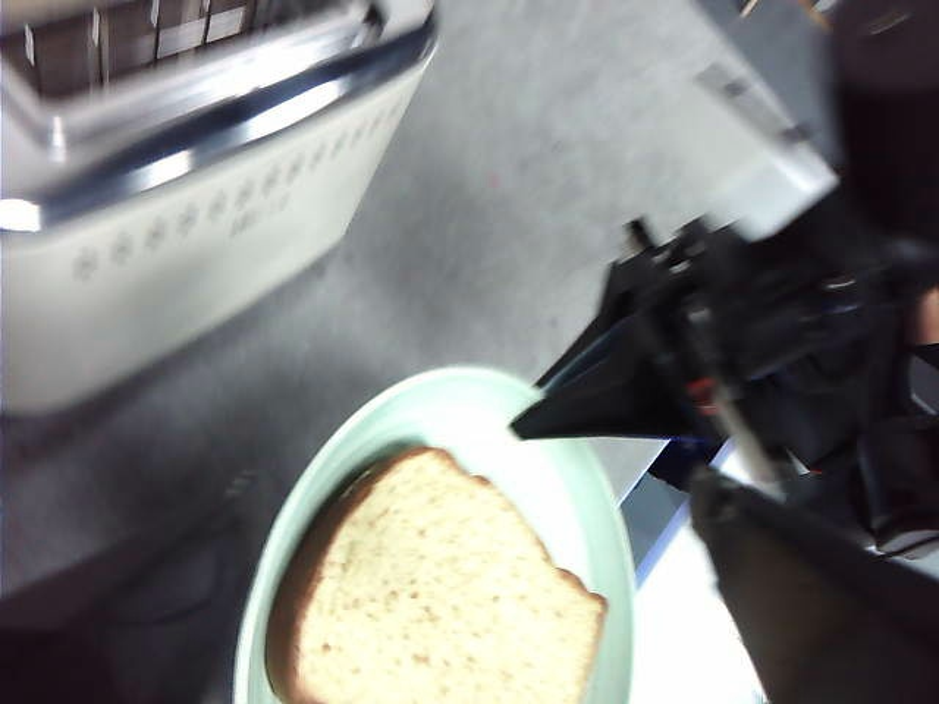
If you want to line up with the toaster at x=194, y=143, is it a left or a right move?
Left

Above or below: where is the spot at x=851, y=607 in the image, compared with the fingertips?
Below

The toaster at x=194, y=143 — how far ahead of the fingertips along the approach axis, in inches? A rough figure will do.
Approximately 5 in

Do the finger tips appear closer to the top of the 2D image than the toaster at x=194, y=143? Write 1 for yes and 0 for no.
0

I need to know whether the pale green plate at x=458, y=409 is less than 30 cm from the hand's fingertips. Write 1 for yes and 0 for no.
1

